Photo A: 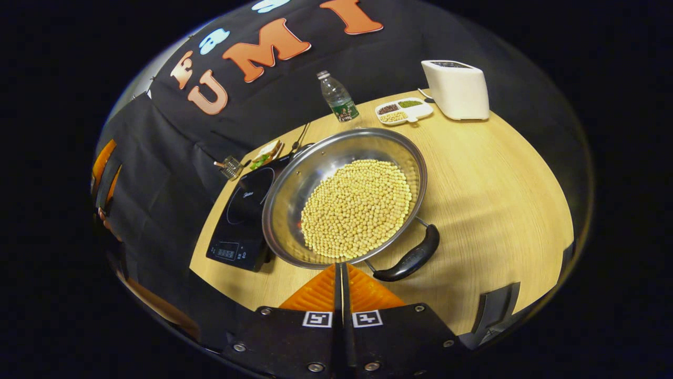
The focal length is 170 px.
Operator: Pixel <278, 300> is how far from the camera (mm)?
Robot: About 210 mm.
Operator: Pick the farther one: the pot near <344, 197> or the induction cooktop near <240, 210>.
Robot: The farther one is the induction cooktop.
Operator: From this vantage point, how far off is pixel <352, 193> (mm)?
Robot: I'd say 269 mm.
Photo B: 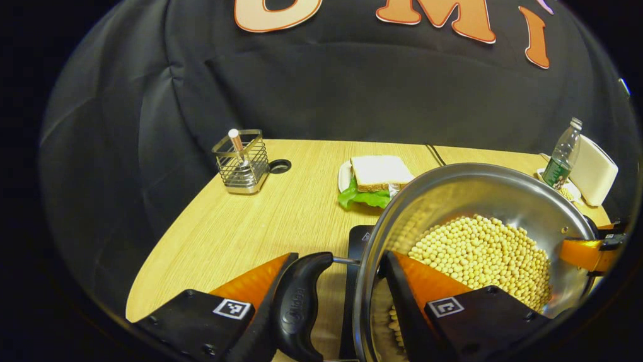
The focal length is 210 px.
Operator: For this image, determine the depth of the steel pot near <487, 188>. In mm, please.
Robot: Looks like 171 mm.
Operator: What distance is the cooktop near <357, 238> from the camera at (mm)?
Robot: Its depth is about 223 mm.
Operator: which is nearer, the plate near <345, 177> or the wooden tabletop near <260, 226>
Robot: The wooden tabletop is in front.
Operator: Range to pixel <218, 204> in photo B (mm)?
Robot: Around 344 mm.
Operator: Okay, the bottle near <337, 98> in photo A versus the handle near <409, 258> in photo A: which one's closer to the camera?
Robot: The handle, by the look of it.
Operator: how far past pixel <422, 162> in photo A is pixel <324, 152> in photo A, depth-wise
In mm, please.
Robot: 141 mm.
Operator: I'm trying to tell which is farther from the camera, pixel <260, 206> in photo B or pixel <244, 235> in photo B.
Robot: Pixel <260, 206> in photo B is further.
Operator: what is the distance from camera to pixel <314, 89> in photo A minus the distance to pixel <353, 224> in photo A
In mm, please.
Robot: Pixel <314, 89> in photo A is 347 mm farther back.
